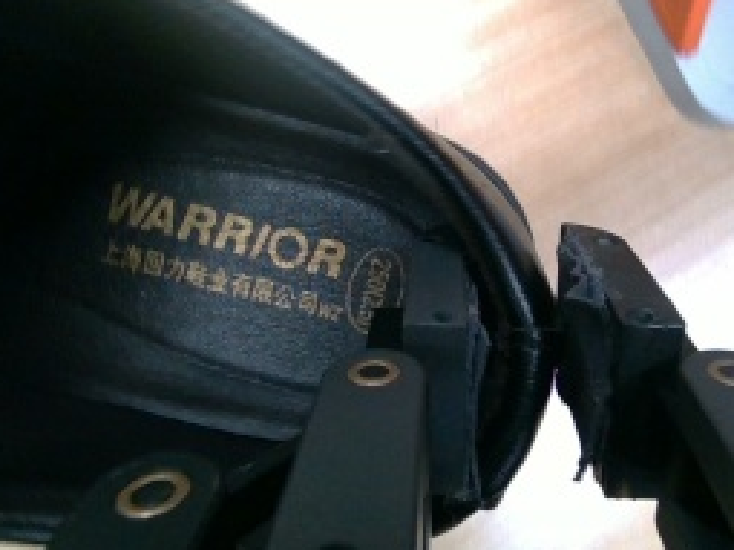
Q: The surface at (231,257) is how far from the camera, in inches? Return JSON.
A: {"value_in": 6.3}
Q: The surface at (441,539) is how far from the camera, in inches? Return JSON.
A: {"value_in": 7.9}
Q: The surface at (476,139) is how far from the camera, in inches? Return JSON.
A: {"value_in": 7.2}
